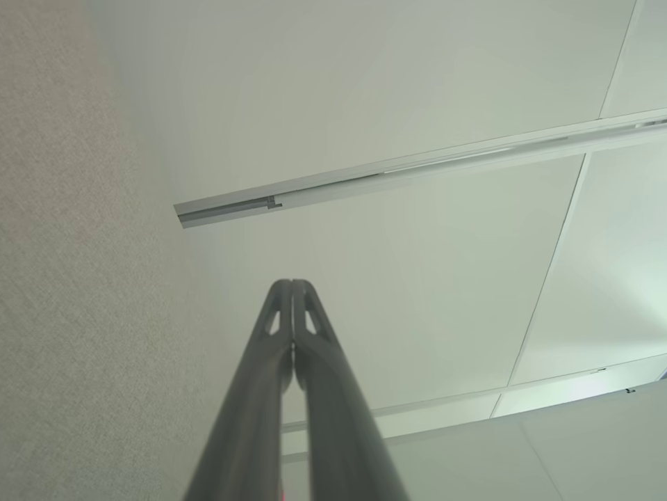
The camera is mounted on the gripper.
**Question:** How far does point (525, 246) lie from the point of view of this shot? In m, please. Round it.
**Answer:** 0.88

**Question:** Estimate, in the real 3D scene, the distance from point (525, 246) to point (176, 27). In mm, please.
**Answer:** 867

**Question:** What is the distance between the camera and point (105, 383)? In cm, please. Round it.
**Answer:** 22

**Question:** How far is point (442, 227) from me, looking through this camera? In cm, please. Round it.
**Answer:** 81

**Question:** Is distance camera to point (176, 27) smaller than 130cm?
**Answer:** Yes.

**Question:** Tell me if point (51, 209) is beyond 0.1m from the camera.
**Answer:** Yes.

